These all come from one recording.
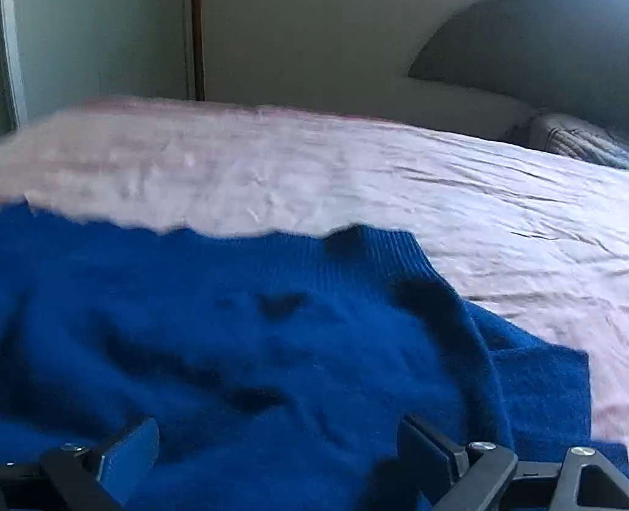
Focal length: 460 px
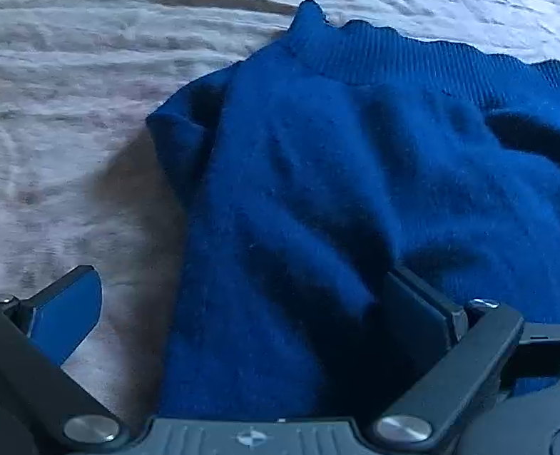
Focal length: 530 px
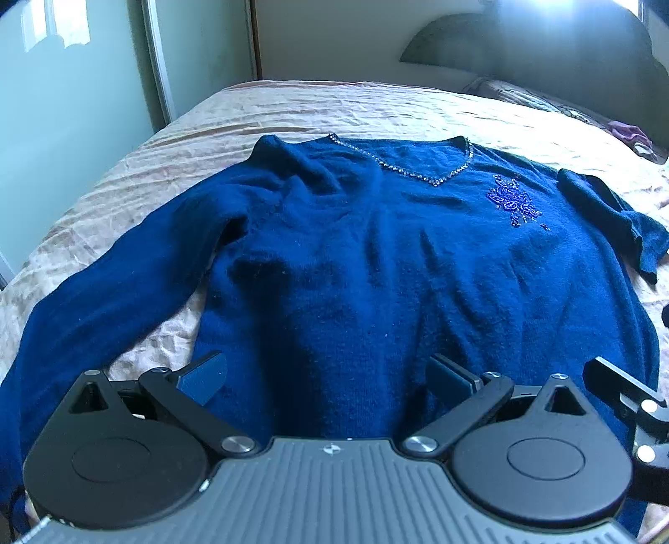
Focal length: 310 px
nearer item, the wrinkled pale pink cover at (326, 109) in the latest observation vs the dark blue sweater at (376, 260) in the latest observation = the dark blue sweater
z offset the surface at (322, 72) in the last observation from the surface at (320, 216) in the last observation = 110.0 centimetres
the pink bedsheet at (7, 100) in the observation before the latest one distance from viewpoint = 23.6 centimetres
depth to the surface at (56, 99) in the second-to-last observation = 24.1 centimetres
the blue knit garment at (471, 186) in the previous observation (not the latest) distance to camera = 19.5 centimetres
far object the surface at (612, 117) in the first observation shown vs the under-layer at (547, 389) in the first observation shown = the surface at (612, 117) in the first observation shown
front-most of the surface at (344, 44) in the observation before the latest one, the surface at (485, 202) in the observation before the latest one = the surface at (485, 202) in the observation before the latest one
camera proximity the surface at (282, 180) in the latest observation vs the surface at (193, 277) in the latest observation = the surface at (193, 277) in the latest observation
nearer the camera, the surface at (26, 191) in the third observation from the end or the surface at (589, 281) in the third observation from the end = the surface at (589, 281) in the third observation from the end
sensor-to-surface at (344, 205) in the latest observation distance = 26.4 centimetres
